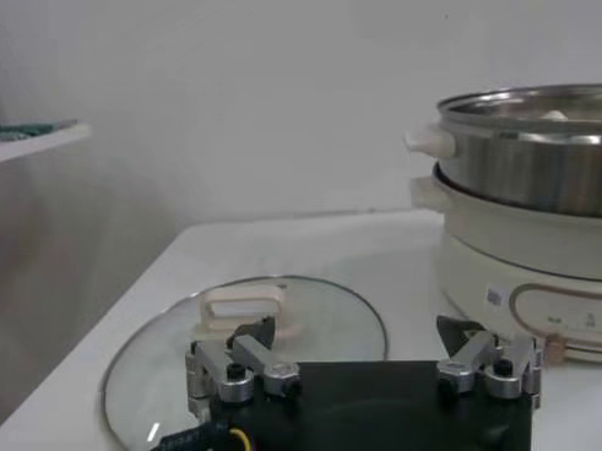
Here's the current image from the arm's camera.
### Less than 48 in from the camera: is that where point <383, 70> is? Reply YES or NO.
YES.

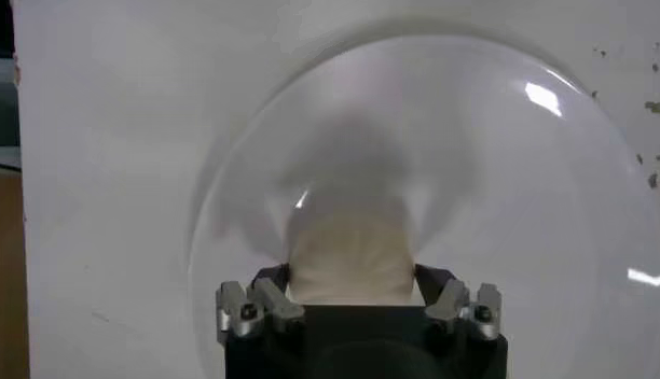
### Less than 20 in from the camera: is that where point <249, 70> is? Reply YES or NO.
YES.

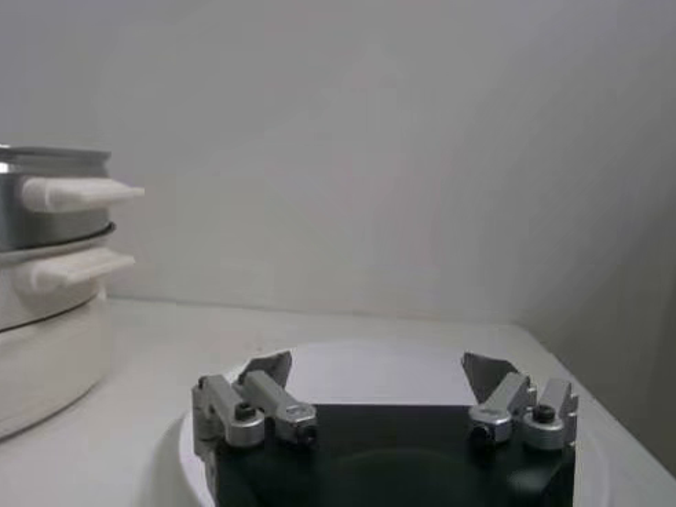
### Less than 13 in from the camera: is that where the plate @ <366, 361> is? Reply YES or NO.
NO.

